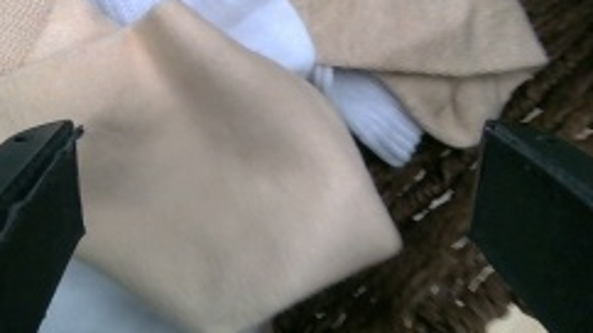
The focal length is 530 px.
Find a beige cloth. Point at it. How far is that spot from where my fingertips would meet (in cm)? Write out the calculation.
Where the fingertips would meet: at (268, 153), depth ≈ 11.4 cm
Beige cloth: at (231, 204), depth ≈ 12.9 cm
Ahead = object depth - fingertip depth = 12.9 - 11.4 = 1.5 cm
Right of the fingertips ≈ -0.8 cm
Down from the fingertips ≈ 1.3 cm
Straight-line distance = √(ahead² + right² + down²) = √(1.5² + (-0.8)² + 1.3²) = 2.1 cm
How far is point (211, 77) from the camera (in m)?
0.129
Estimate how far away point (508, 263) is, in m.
0.086
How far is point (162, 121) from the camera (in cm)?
13.1
